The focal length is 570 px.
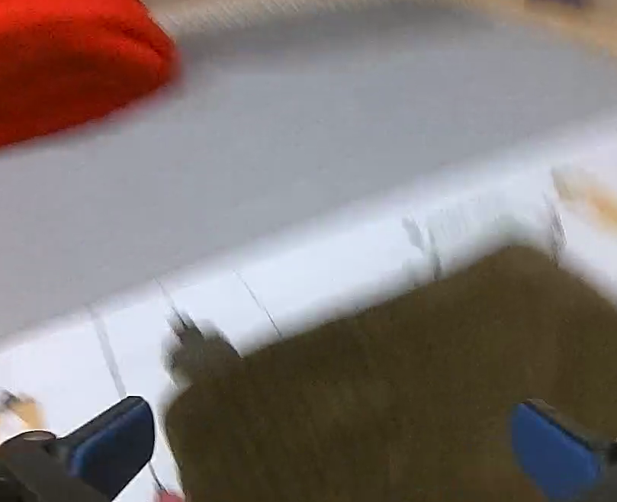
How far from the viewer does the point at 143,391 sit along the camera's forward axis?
1.326 feet

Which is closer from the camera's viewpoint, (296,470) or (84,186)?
(296,470)

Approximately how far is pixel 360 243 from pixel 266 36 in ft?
2.695

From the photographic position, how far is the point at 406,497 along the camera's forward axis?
0.251 metres

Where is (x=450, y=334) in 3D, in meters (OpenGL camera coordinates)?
(0.086, -0.051, -0.337)

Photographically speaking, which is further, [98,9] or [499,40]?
[499,40]

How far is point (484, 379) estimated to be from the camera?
31.1 centimetres

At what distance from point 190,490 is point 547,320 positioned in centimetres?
23.9

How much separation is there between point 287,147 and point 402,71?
346 mm

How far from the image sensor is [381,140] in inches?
28.52

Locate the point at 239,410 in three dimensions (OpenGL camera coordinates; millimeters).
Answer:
(-37, -83, -291)

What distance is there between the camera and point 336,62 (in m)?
1.011

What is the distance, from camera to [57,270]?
537 mm

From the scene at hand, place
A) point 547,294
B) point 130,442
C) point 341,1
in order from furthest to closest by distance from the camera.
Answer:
point 341,1
point 547,294
point 130,442

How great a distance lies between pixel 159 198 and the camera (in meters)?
0.638

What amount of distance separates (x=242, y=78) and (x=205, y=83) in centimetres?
6.4

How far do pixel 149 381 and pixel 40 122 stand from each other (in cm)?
56.5

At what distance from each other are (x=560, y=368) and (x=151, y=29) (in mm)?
793

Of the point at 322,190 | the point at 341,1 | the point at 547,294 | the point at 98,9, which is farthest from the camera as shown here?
the point at 341,1

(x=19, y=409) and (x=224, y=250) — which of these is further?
(x=224, y=250)

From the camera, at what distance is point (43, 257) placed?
1.829ft

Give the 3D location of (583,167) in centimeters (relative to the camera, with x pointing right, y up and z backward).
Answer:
(33.7, 10.5, -64.0)

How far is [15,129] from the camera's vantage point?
0.781 m
